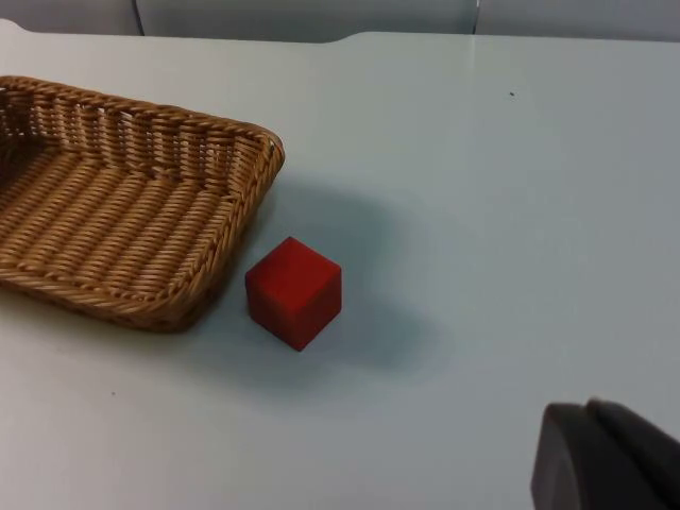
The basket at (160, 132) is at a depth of 21.4 inches.
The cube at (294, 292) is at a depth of 17.0 inches.
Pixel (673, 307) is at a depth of 18.8 inches.
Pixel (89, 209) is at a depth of 21.4 inches.
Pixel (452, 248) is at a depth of 20.5 inches.
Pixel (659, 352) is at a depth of 17.8 inches.
